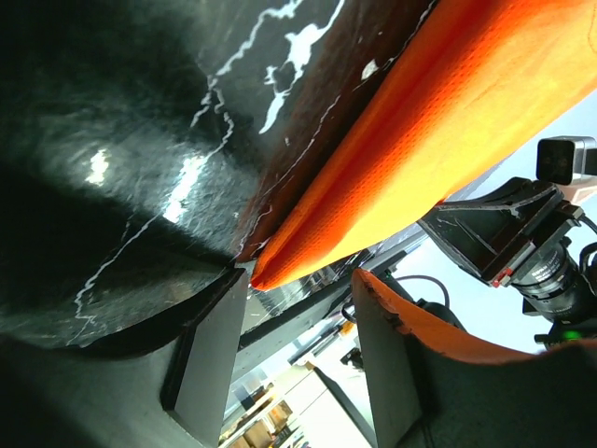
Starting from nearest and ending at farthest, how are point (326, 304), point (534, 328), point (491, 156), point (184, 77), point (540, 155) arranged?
point (184, 77)
point (491, 156)
point (540, 155)
point (326, 304)
point (534, 328)

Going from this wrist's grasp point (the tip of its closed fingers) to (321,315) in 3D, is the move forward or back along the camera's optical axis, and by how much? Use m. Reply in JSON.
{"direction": "forward", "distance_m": 0.332}

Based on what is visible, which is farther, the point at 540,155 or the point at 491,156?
the point at 540,155

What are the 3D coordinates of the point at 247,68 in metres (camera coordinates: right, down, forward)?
(-0.010, -0.030, 0.068)

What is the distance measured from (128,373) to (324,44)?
7.2cm

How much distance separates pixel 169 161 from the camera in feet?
0.241

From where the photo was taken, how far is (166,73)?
58mm

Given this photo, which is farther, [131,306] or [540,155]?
[540,155]

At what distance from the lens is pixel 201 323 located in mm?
85

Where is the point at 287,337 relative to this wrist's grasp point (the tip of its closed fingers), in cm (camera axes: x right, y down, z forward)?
(-1.2, 10.9, 27.6)

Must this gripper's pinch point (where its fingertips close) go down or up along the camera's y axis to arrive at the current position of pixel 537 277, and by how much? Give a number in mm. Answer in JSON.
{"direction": "down", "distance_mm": 26}

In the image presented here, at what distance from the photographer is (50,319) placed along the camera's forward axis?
3.47 inches

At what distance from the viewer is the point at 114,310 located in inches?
4.18

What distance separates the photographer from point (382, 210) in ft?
0.506

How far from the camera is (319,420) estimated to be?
386.0cm

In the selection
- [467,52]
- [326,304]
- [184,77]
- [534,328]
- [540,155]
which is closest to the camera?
[184,77]

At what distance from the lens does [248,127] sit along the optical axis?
0.082 meters

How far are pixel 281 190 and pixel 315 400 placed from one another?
424.0cm

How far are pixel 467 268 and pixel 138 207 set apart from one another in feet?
1.042

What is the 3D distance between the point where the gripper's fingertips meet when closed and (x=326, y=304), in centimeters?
31.1

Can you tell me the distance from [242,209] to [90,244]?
44mm

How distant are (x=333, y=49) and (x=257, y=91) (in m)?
0.021

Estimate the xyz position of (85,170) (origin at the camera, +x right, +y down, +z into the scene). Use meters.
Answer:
(-0.036, -0.010, 0.061)

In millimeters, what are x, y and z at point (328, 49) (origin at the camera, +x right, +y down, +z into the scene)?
(6, -39, 80)

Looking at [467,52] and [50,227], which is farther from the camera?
[467,52]

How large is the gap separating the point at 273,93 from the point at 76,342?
9.1 centimetres

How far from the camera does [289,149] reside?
0.337 ft
